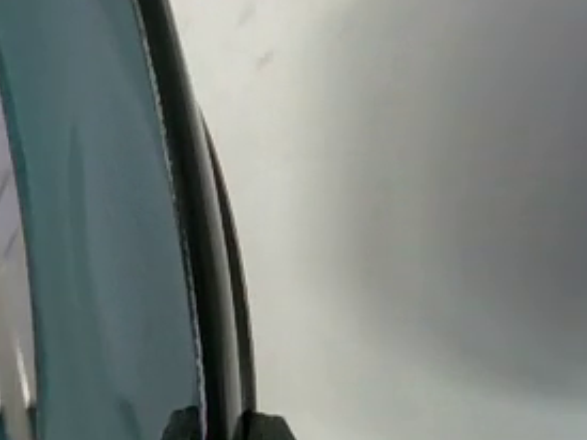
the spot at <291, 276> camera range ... 0.394 metres
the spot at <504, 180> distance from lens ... 0.262 metres
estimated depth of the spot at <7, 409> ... 0.567 metres
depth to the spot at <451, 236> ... 0.288 metres
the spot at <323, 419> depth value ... 0.380 metres
